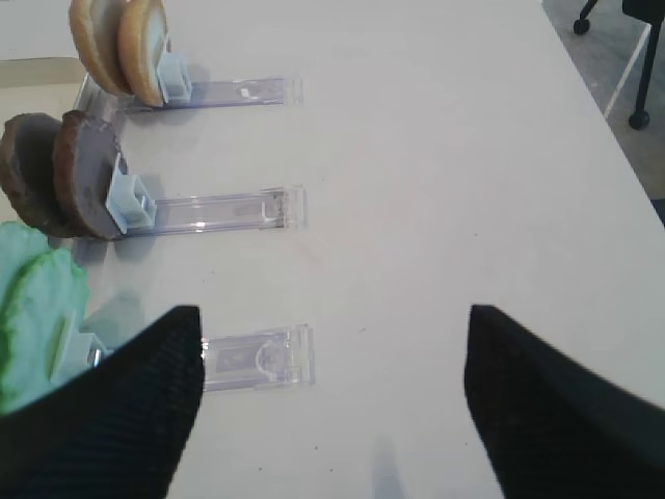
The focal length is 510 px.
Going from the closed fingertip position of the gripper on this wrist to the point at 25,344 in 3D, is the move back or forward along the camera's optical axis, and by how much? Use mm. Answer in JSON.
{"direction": "forward", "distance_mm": 122}

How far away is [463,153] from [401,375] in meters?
0.211

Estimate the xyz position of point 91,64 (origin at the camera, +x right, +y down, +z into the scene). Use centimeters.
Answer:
(-19.6, -13.6, 41.2)

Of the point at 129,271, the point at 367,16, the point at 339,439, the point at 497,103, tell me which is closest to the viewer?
the point at 339,439

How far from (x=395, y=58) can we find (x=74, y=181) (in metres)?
0.339

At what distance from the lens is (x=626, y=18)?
1.840 meters

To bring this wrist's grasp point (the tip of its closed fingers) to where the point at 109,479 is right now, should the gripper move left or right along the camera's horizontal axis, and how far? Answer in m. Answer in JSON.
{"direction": "left", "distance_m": 0.033}

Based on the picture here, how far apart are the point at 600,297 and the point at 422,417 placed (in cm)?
15.5

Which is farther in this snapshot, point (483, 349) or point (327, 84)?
point (327, 84)

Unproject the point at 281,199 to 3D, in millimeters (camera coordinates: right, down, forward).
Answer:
(-44, -28, 412)

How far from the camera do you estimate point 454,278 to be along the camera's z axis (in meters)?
0.366

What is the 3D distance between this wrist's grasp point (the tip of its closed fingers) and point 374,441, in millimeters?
203

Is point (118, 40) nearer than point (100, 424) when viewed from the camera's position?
No

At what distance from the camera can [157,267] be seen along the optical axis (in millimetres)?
374

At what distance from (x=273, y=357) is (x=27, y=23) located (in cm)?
48.5

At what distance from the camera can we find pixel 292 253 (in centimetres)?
38.0

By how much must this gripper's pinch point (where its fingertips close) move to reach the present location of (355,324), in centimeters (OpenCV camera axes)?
(1.4, 3.7, 22.2)

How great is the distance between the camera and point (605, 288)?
360 millimetres

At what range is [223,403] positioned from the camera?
0.314 metres

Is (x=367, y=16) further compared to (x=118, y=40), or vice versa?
(x=367, y=16)

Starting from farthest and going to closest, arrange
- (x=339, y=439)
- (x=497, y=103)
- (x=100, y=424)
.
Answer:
1. (x=497, y=103)
2. (x=339, y=439)
3. (x=100, y=424)

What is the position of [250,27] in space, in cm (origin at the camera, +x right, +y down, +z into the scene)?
(-9.3, -22.6, 56.0)

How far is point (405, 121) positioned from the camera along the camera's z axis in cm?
46.7

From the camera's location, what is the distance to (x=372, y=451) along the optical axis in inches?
11.66

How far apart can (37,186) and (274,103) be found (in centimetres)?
22.5

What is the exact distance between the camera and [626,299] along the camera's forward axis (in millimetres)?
354

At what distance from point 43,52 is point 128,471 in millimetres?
562
